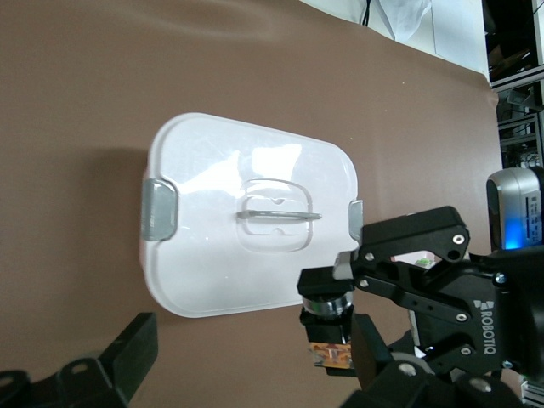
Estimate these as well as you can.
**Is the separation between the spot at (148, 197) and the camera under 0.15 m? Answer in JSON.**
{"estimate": false}

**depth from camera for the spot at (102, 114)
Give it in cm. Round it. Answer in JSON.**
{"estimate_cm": 47}

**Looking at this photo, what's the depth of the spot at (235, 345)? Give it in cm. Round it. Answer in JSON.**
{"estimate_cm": 56}

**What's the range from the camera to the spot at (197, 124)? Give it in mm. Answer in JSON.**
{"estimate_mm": 381}

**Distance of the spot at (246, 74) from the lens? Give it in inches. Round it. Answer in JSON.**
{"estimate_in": 24}

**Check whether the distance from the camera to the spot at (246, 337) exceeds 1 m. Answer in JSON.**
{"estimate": false}

